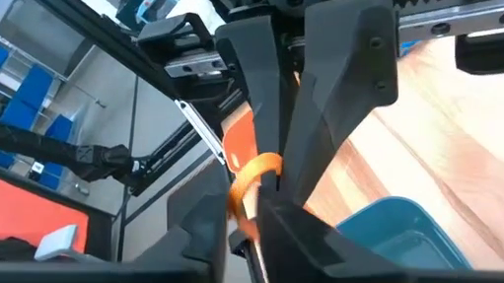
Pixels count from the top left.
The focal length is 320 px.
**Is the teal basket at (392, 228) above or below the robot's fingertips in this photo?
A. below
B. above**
A

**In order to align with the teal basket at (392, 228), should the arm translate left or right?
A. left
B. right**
B

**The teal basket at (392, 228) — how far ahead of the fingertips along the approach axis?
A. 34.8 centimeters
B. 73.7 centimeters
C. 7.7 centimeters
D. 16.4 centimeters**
D

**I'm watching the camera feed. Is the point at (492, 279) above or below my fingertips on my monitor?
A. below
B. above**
A

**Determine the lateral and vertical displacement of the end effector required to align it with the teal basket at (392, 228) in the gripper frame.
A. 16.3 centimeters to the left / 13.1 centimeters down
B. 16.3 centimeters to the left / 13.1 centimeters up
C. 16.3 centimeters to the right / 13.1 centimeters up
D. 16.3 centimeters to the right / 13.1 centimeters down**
D

